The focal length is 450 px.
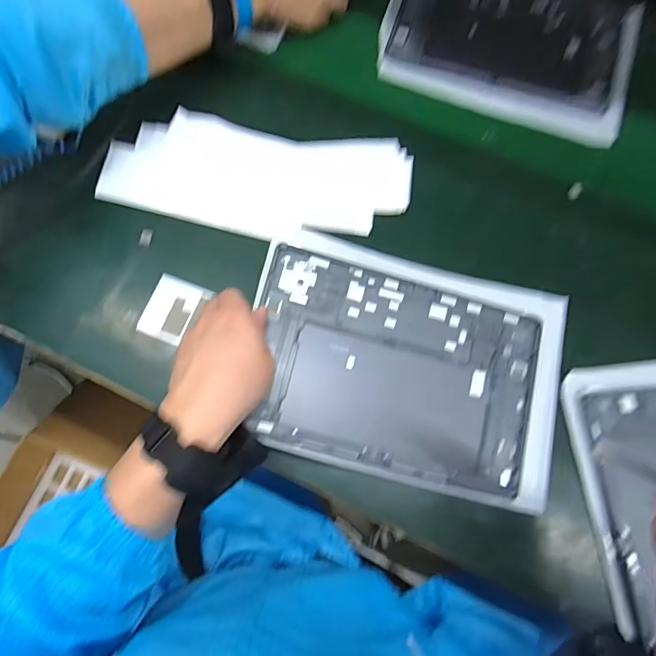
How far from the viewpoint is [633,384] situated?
1.413ft

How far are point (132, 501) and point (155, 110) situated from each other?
1.326 feet

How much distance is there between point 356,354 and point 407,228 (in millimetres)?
149

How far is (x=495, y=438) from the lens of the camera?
40.8cm

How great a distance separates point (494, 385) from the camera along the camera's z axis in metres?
0.420

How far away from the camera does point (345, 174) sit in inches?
19.25

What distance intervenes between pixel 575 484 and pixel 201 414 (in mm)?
331

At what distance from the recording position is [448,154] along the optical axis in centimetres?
49.5

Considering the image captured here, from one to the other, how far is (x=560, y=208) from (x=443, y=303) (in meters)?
0.181

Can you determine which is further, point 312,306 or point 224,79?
point 224,79

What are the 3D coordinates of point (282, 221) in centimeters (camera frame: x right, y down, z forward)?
(-4.8, -10.8, 46.6)

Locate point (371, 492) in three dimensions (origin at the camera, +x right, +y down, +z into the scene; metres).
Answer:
(0.039, 0.152, 0.411)

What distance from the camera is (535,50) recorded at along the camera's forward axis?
0.576 meters

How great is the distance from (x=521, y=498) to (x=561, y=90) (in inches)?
17.99

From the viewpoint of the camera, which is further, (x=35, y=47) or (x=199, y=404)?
(x=35, y=47)

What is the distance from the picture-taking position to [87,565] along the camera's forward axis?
0.845 ft

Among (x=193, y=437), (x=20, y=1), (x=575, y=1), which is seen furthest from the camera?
(x=575, y=1)

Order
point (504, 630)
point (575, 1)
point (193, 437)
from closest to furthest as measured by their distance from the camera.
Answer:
point (193, 437) < point (504, 630) < point (575, 1)

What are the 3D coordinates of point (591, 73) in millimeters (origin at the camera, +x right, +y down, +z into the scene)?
(300, -291, 562)

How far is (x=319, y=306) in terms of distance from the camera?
1.327 feet

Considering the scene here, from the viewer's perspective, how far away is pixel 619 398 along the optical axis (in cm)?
42.9

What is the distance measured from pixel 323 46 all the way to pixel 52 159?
334mm

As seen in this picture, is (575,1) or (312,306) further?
(575,1)
